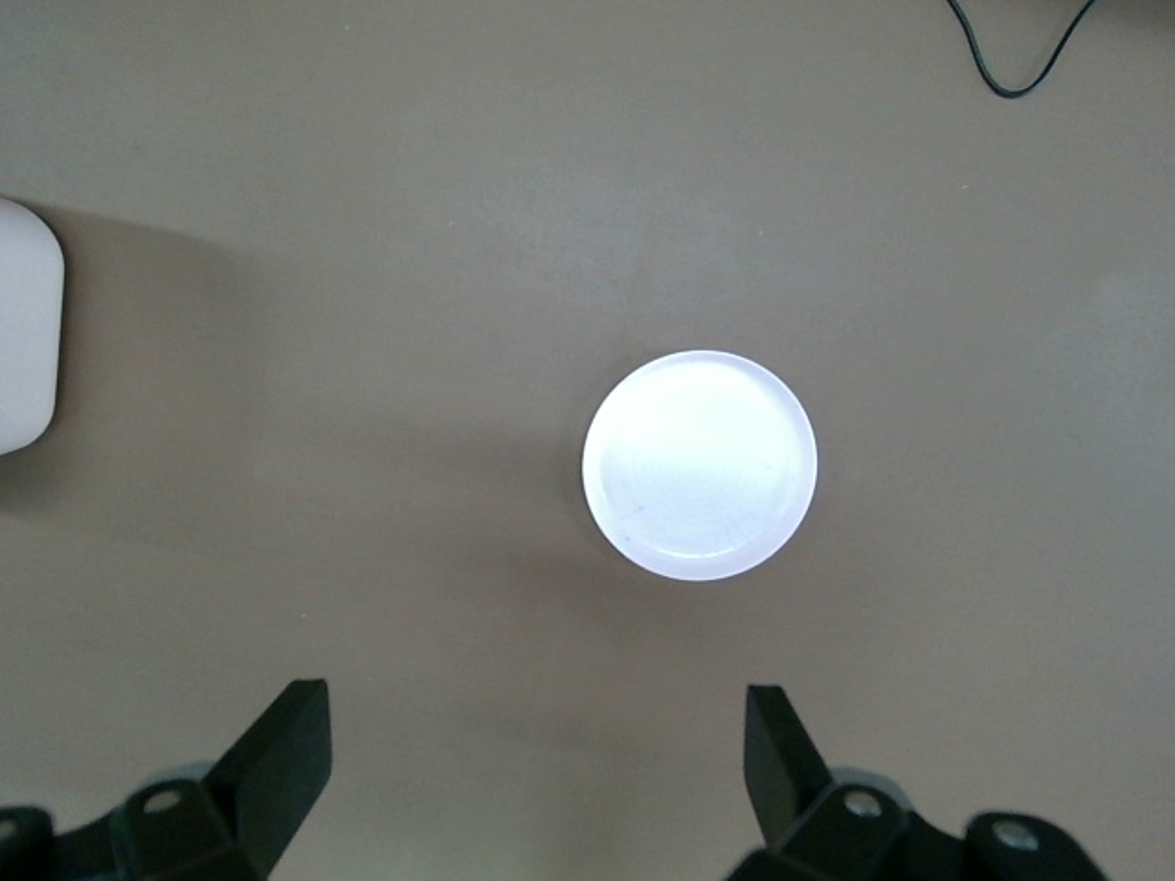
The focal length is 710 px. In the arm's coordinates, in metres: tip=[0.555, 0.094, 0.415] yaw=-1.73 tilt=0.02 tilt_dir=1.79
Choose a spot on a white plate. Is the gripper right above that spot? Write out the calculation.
White plate: at (700, 450)
Where the gripper would land: (585, 456)
Error right in the image: about 0.093 m
Error up in the image: about 0.003 m
Image right, in the arm's axes = (cos(yaw), sin(yaw)) = (cos(-1.73), sin(-1.73)) = (-0.159, -0.987)
Image up, in the arm's axes = (-sin(yaw), cos(yaw)) = (0.987, -0.159)
Move = error right * image right + error up * image up = 0.093 * (-0.159, -0.987) + 0.003 * (0.987, -0.159) = (-0.012, -0.092) m
Target = tip + move = (0.555, 0.094) + (-0.012, -0.092) = (0.543, 0.002) m
Length of the move = sqrt((-0.012)^2 + (-0.092)^2) = 0.093 m
Lined up (within 0.02 m)? 0.093 >= 0.02, so no
